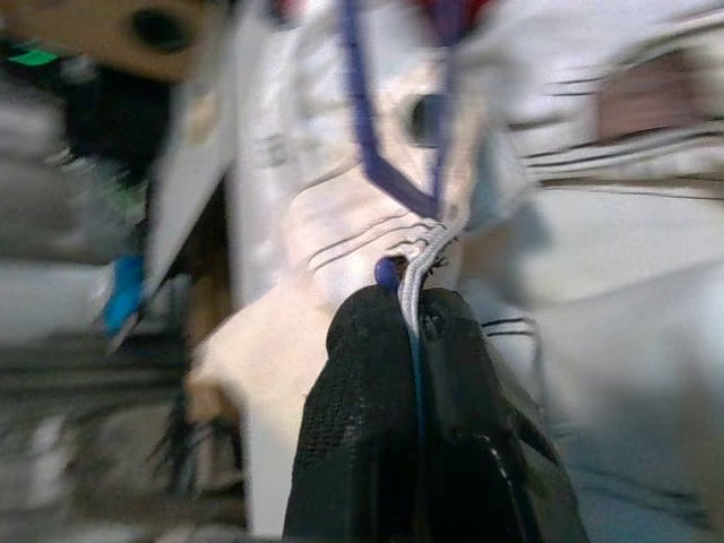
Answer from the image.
The spot at pixel (548, 26) sits 20 centimeters from the camera.
The z-distance from the camera to the spot at pixel (602, 241) is 15 centimeters.
The spot at pixel (316, 408) has a depth from the camera of 7 centimeters.
Behind the spot at pixel (462, 364), at a greater camera distance, sits the spot at pixel (594, 255), by 8 centimeters.
Seen from the camera, the spot at pixel (567, 45) lies at a depth of 19 centimeters.
Straight-line distance, the spot at pixel (316, 408) to the spot at pixel (594, 255): 12 centimeters.
Relative to the camera, the spot at pixel (428, 393) sits at a depth of 7 centimeters.
